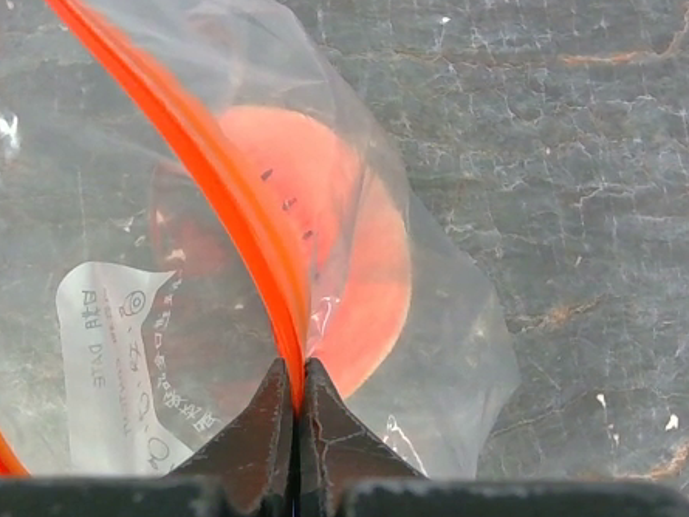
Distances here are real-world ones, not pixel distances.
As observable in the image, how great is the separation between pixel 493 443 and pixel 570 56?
254 millimetres

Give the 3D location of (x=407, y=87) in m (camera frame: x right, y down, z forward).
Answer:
(0.039, -0.106, 0.388)

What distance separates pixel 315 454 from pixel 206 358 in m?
0.262

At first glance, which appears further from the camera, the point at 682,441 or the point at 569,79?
the point at 569,79

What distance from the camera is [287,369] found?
135mm

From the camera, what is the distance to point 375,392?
347 millimetres

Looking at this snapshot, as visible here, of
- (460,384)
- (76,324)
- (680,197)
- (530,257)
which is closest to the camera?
(76,324)

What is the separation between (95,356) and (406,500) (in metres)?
0.330

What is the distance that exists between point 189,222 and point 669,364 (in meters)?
0.305

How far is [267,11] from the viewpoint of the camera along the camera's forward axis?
0.383 m

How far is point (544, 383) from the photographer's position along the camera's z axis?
0.365 m

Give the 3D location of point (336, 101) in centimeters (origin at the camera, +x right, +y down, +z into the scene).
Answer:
(-0.5, -9.6, 37.8)

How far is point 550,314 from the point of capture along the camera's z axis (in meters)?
0.375

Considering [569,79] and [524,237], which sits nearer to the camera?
[524,237]

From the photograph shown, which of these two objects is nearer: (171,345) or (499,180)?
(171,345)

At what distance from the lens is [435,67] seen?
394mm

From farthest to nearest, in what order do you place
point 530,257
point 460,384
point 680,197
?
1. point 680,197
2. point 530,257
3. point 460,384

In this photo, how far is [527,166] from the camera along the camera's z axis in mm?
391

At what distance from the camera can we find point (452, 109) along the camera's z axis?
39.1 centimetres

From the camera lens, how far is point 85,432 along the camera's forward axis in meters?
0.318

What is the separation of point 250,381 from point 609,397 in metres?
0.217

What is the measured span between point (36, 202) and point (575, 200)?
12.84 inches

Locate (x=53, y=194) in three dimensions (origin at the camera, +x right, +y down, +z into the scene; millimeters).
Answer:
(-168, -37, 340)
